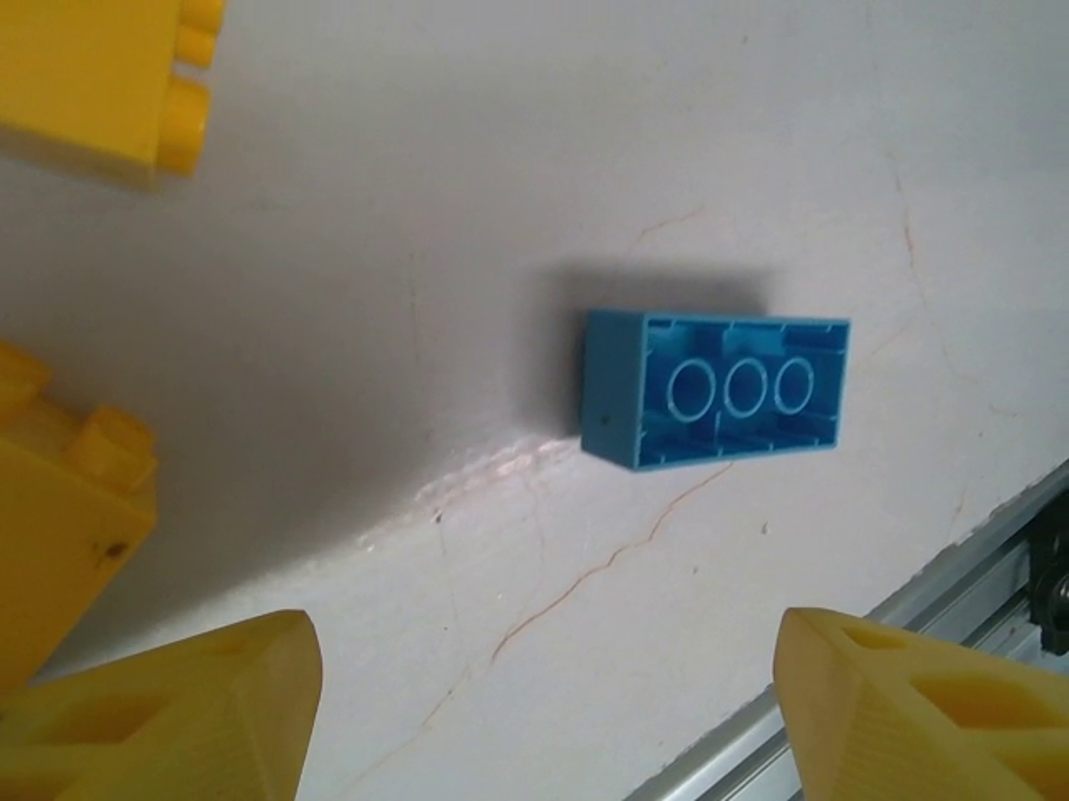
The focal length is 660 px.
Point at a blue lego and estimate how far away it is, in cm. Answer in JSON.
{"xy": [719, 389], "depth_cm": 14.1}
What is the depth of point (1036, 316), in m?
0.250
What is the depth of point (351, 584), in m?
0.128
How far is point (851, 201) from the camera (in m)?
0.185
